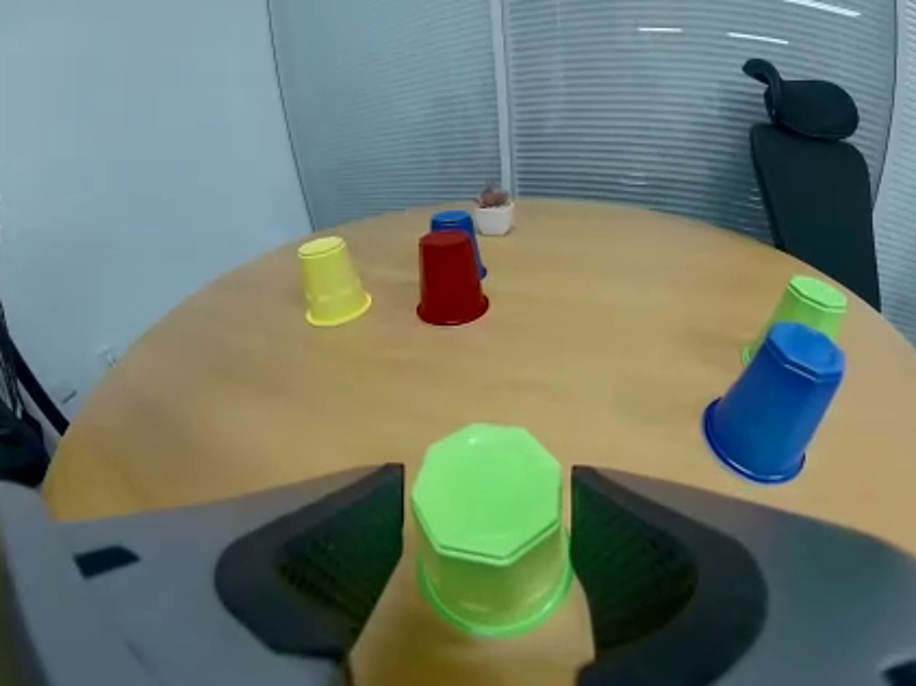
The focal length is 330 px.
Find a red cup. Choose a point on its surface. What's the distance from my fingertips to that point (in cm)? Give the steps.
Where the fingertips would meet: at (458, 459), depth ≈ 10.7 cm
Red cup: at (452, 278), depth ≈ 30.2 cm
Forward = object depth − fingertip depth = 30.2 − 10.7 = 19.5 cm
Right of the fingertips ≈ -1.7 cm
Down from the fingertips ≈ -7.8 cm
Straight-line distance = √(forward² + right² + down²) = √(19.5² + (-1.7)² + (-7.8)²) = 21.1 cm
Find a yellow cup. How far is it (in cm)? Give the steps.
Pixel: (333, 278)
Opposite edges: (303, 284), (359, 277)
Apparent size = √((359 − 303)² + (284 − 277)²) = 56 px
Physical size ≈ 5.9 cm
Depth = focal length × physical size / apparent size = 330 × 5.9 / 56 = 34.8 cm
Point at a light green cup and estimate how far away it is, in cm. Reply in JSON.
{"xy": [489, 528], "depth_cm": 9.5}
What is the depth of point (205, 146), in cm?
110.3
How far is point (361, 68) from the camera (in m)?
1.039
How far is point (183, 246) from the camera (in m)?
1.158
